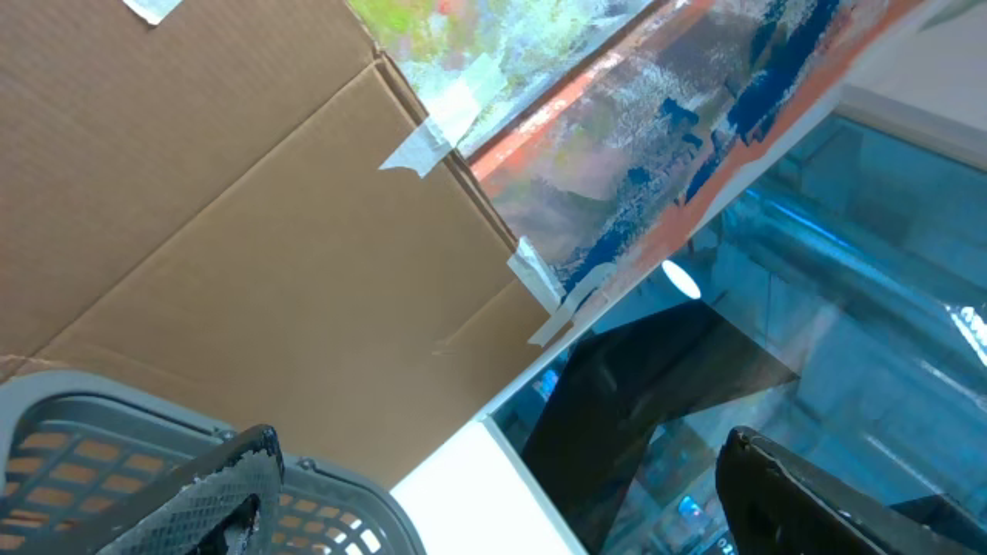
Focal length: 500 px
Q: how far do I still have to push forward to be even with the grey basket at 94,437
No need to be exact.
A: 20 centimeters
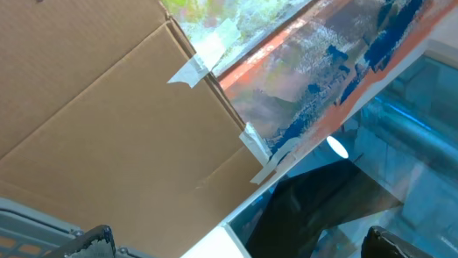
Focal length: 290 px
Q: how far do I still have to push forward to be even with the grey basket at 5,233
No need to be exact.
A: 20 centimeters
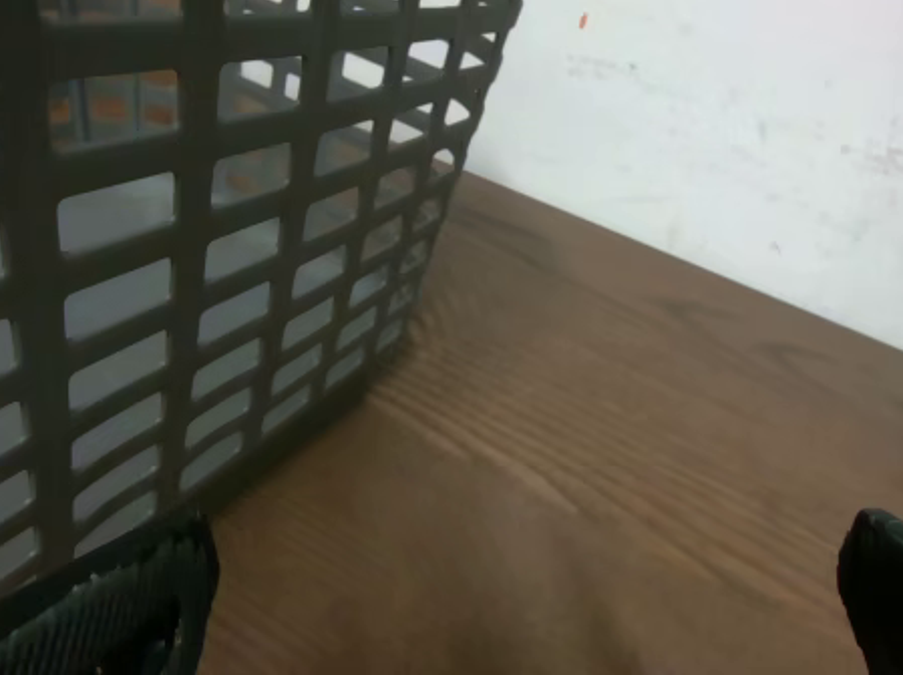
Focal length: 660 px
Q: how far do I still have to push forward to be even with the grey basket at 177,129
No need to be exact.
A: 7 centimeters
